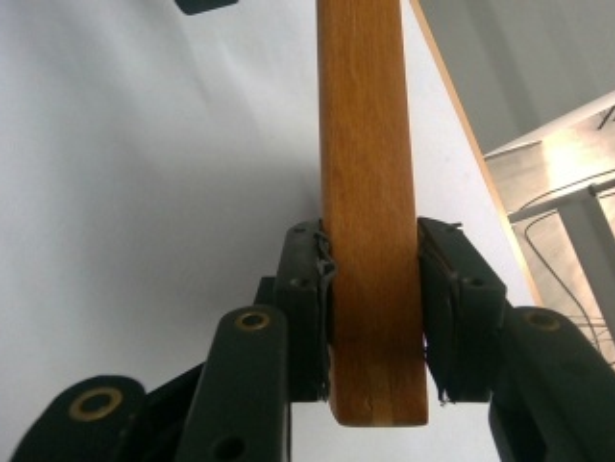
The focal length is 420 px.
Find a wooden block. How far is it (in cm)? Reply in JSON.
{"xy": [368, 203], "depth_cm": 9.6}
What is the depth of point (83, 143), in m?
0.181
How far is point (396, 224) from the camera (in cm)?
9.5
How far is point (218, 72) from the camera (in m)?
0.241
